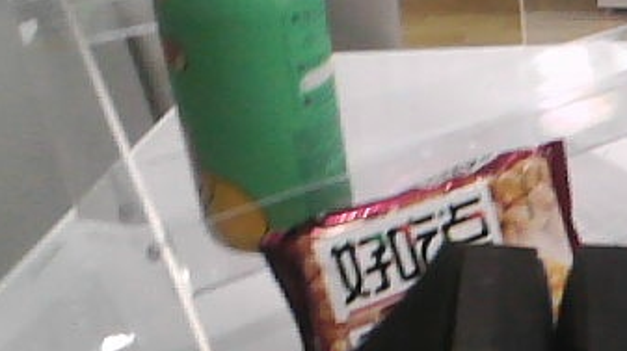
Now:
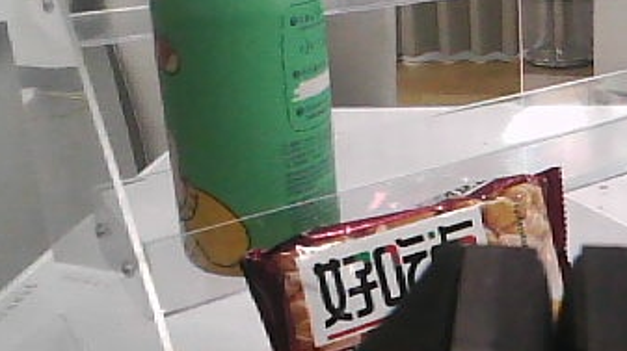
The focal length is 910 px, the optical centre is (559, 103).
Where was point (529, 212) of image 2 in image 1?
[534, 186]
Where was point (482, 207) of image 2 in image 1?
[489, 183]
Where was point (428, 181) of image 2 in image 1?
[436, 154]
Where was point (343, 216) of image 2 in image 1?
[355, 195]
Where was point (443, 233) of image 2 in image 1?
[453, 210]
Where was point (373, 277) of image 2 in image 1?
[387, 257]
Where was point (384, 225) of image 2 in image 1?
[395, 206]
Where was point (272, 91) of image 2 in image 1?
[279, 85]
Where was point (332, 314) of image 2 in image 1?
[351, 292]
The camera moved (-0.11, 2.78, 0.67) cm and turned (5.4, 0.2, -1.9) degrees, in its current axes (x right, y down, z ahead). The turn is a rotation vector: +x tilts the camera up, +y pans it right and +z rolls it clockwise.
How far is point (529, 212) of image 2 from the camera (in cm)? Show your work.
Same point in image 1: (534, 186)
Lens distortion: small
With the camera's turn undone = (534, 186) rotated by (-5.4, -0.2, 1.9) degrees = (526, 273)
Shift in y = 273 − 212 = 61 px
Pixels from centre = 273 − 103 = 170 px
Depth = (focal length × move down − pixels from centre × move ahead) / shift = (910 × 2.78 − 170 × 0.67) / 61 = (2529.8 − 113.9) / 61 = 2415.9 / 61 = 39.6 cm
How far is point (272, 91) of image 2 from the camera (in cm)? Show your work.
Same point in image 1: (279, 85)
Lens distortion: small
With the camera's turn undone = (279, 85) rotated by (-5.4, -0.2, 1.9) degrees = (274, 162)
Shift in y = 162 − 91 = 71 px
Pixels from centre = 162 − 103 = 59 px
Depth = (focal length × move down − pixels from centre × move ahead) / shift = (910 × 2.78 − 59 × 0.67) / 71 = (2529.8 − 39.53) / 71 = 2490.27 / 71 = 35.1 cm
